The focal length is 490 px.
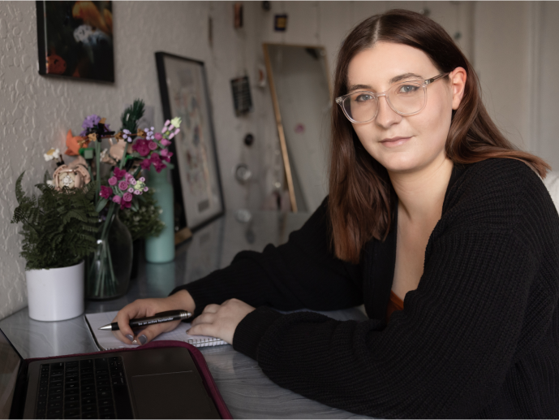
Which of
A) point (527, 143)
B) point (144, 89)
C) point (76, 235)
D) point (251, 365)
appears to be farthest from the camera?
point (527, 143)

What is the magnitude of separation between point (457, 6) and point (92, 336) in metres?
3.25

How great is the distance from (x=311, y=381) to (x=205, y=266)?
814 millimetres

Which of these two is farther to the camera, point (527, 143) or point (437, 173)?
point (527, 143)

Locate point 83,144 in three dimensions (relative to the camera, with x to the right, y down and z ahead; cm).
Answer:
(-48, -16, 119)

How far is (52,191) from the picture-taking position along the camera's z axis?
1.05 meters

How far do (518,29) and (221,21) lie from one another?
1.87 metres

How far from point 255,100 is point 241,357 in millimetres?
2647

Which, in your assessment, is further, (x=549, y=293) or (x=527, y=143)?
(x=527, y=143)

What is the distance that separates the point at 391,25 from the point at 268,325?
0.61 meters

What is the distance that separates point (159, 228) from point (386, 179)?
0.72m

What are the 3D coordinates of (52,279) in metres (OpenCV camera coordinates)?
(-0.48, 0.14, 1.03)

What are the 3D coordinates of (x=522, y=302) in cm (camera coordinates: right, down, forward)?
(34, 13, 70)

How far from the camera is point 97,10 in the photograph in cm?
137

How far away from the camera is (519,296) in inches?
27.3

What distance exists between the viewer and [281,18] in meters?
3.56

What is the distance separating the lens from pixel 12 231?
108 centimetres

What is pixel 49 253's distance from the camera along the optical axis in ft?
3.36

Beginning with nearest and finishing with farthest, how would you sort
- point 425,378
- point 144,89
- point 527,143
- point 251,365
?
1. point 425,378
2. point 251,365
3. point 144,89
4. point 527,143

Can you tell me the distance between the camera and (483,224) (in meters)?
0.74

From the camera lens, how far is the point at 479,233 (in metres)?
0.73

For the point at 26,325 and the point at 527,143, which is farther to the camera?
the point at 527,143

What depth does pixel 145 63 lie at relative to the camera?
1.76 m
